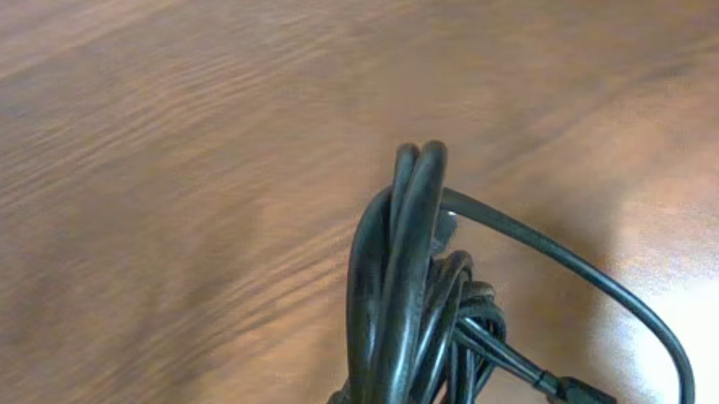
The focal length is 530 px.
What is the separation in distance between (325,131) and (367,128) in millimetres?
33

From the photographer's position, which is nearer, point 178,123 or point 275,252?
point 275,252

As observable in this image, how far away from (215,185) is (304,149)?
0.070 m

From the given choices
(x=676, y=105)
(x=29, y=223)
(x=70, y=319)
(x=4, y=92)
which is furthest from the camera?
(x=676, y=105)

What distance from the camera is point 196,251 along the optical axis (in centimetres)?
36.8

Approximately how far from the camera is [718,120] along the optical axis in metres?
0.435

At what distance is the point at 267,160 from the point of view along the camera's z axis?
397mm

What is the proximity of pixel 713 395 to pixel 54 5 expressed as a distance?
581mm

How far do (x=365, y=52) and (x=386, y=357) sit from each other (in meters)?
0.389

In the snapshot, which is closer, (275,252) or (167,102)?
(275,252)

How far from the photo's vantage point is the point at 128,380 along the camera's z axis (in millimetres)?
333

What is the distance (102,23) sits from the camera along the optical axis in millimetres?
436

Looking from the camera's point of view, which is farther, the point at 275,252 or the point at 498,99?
the point at 498,99

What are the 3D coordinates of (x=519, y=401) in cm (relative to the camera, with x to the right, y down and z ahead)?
(10.8, 13.4, 34.1)

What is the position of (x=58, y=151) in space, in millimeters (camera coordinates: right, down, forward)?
(-218, -36, 391)

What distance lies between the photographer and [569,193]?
15.79 inches

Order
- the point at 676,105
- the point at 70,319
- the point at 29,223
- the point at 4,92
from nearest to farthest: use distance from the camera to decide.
the point at 70,319
the point at 29,223
the point at 4,92
the point at 676,105

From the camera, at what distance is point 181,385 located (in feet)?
1.095

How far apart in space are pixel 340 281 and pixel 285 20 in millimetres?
227

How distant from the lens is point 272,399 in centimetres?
33.3

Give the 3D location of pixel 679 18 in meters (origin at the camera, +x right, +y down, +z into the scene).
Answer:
(0.292, -0.167, 0.474)

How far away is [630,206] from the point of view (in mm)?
400

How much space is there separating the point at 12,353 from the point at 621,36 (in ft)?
1.739
